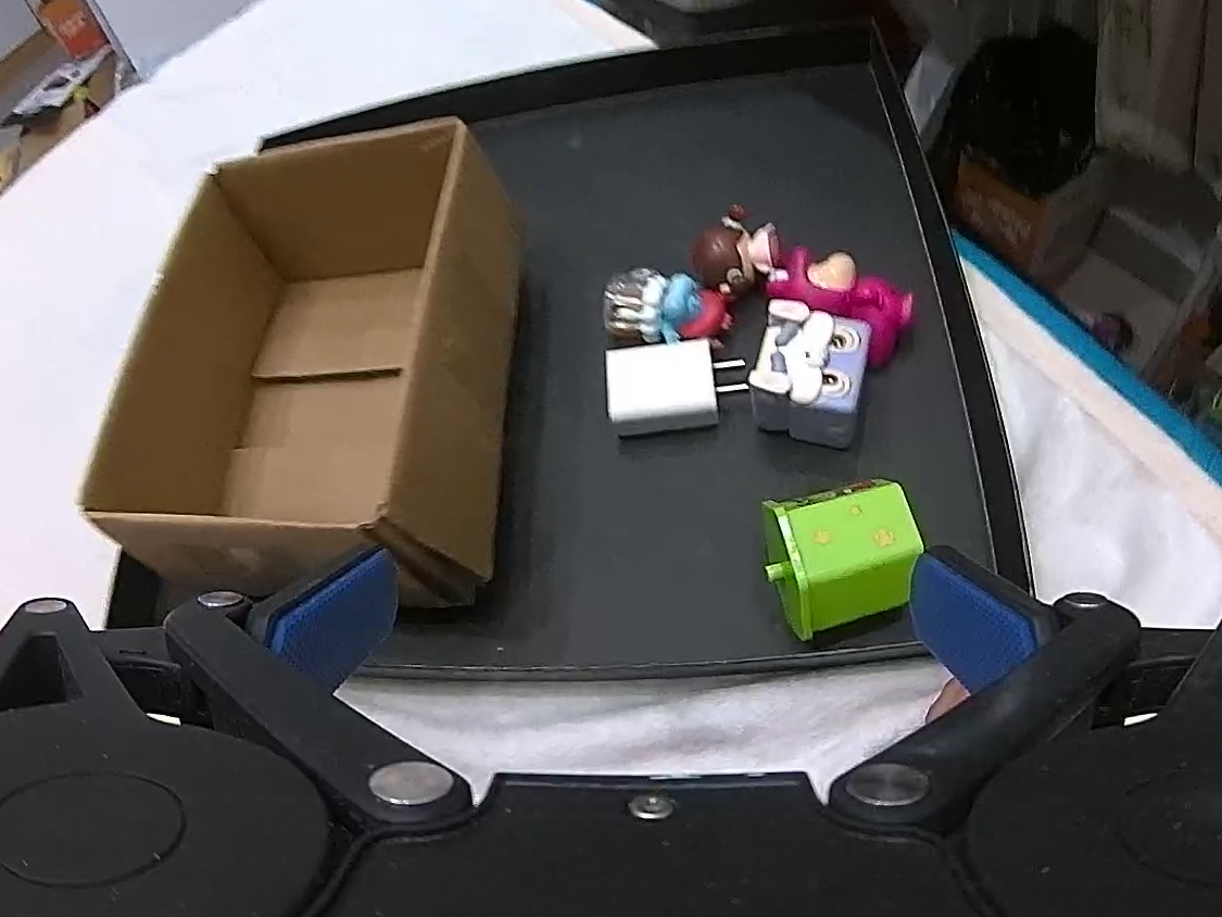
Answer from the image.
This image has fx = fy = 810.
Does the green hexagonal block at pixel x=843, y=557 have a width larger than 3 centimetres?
yes

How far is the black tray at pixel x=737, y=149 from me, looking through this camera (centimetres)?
43.0 centimetres

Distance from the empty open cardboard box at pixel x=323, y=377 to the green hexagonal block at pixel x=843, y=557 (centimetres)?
26.6 centimetres

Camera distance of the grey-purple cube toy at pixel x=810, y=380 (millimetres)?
309 millimetres

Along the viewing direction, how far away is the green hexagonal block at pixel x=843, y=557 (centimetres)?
26.1 centimetres

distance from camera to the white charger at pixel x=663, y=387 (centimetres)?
33.9 centimetres

